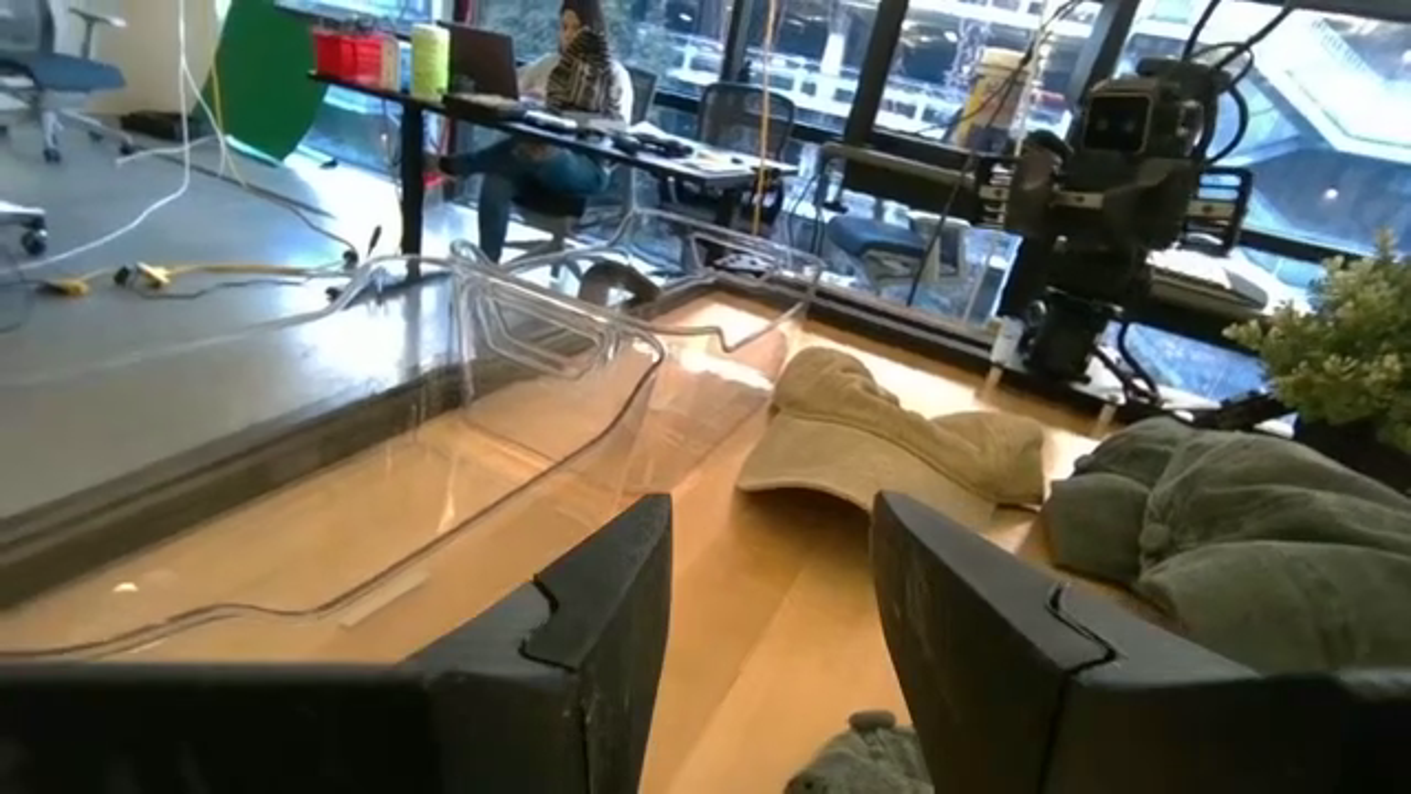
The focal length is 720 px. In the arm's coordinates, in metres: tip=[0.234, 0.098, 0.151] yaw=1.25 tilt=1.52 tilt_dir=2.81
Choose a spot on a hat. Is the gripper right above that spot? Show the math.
Hat: pixel (849, 448)
Spot straight below the gripper: below the picture
Error right in the picture ≈ 0.097 m
Error up in the picture ≈ 0.283 m
Picture right, in the arm's axes = (cos(yaw), sin(yaw)) = (cos(1.25), sin(1.25)) = (0.315, 0.949)
Picture up, in the arm's axes = (-sin(yaw), cos(yaw)) = (-0.949, 0.315)
Move = error right * picture right + error up * picture up = 0.097 * (0.315, 0.949) + 0.283 * (-0.949, 0.315) = (-0.238, 0.181) m
Goal = tip + move = (0.234, 0.098) + (-0.238, 0.181) = (-0.004, 0.279) m
Length of the move = sqrt((-0.238)^2 + 0.181^2) = 0.299 m
Lined up (within 0.02 m)? 0.299 >= 0.02, so no
